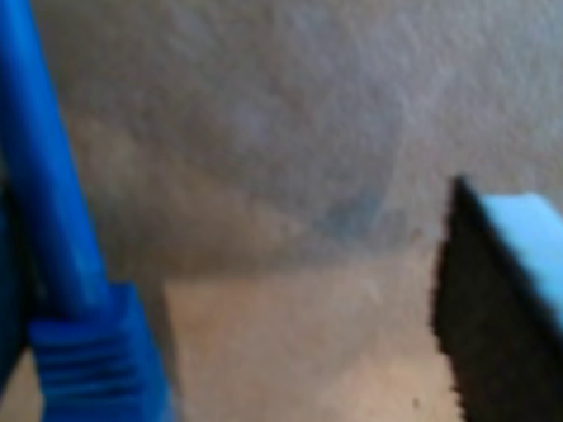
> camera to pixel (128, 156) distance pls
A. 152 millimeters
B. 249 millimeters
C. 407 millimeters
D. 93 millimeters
D. 93 millimeters
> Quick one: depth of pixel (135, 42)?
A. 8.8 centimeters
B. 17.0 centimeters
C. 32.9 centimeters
A. 8.8 centimeters
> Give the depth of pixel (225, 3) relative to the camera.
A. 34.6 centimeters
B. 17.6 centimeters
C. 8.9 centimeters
C. 8.9 centimeters
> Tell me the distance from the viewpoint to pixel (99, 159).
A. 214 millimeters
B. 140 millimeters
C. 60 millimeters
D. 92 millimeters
D. 92 millimeters
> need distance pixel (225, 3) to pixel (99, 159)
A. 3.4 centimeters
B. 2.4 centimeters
B. 2.4 centimeters
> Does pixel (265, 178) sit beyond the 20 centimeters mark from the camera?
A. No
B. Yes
A. No
